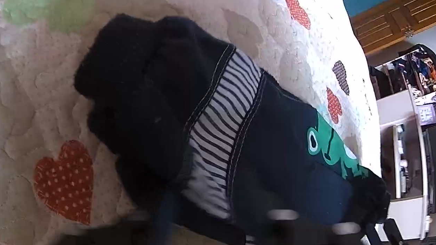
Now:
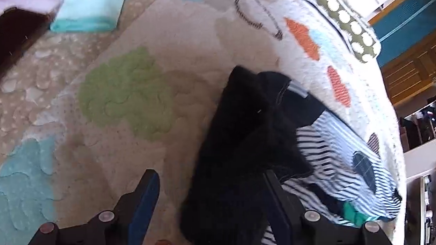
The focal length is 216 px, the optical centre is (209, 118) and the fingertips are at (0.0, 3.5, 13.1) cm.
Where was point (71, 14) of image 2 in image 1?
out of view
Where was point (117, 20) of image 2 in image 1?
out of view
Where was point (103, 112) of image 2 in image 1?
[23, 15]
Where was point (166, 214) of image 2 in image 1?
[77, 108]
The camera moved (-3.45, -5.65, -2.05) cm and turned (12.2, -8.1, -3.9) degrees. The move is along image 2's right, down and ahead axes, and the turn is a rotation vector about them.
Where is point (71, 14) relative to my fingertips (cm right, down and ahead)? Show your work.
Match in image 1: out of view, so can't triangulate
Depth by eye ≈ 16.5 cm
Right of the camera ≈ -13.9 cm
Down from the camera ≈ -10.4 cm
From the fingertips = (right, down, depth) - fingertips = (-13.9, -10.4, 16.5) - (0.0, 3.5, 13.1) = (-13.9, -13.9, 3.4) cm
Between the fingers? no
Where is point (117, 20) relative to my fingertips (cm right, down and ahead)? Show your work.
Match in image 1: out of view, so can't triangulate
Depth by eye ≈ 18.6 cm
Right of the camera ≈ -9.2 cm
Down from the camera ≈ -9.7 cm
From the fingertips = (right, down, depth) - fingertips = (-9.2, -9.7, 18.6) - (0.0, 3.5, 13.1) = (-9.2, -13.2, 5.5) cm
Between the fingers? no
